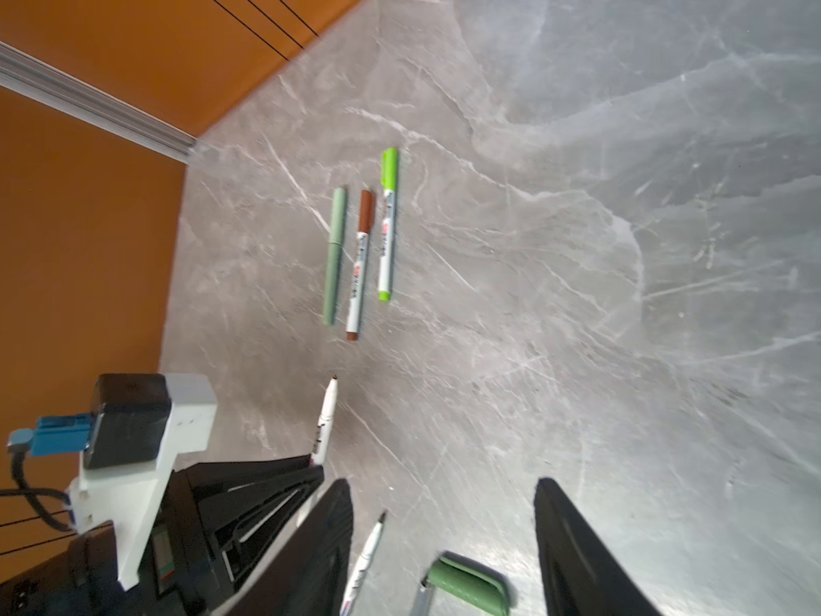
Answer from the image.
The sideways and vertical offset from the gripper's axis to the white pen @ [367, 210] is 7.9 centimetres left and 0.9 centimetres up.
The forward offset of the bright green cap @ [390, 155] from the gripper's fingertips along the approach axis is 29.6 centimetres.
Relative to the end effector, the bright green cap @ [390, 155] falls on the left.
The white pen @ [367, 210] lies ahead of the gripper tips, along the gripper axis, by 28.2 centimetres.
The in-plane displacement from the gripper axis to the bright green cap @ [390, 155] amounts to 5.4 centimetres left and 5.6 centimetres up.
